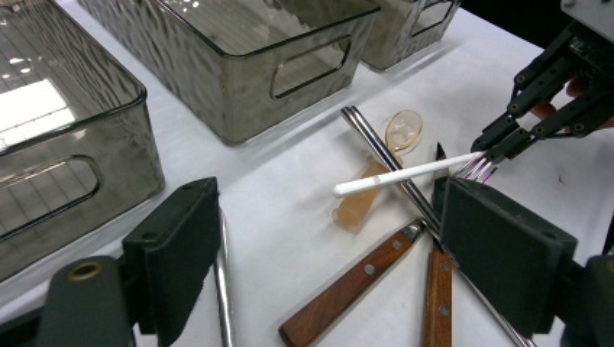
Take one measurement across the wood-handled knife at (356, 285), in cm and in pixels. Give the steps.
Physical size ≈ 1.5 cm
Opposite edges: (346, 271), (363, 293)
Size in the image = √((363 - 346)² + (293 - 271)²) = 28 px
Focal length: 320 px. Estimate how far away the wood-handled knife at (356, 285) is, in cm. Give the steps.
Depth = focal length × physical size / size in the image = 320 × 1.5 / 28 = 17.1 cm
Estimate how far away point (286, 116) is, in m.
0.26
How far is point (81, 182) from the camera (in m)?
0.19
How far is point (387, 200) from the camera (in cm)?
23.1
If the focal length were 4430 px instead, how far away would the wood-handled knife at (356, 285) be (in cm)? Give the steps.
Depth = focal length × physical size / size in the image = 4430 × 1.5 / 28 = 237.3 cm
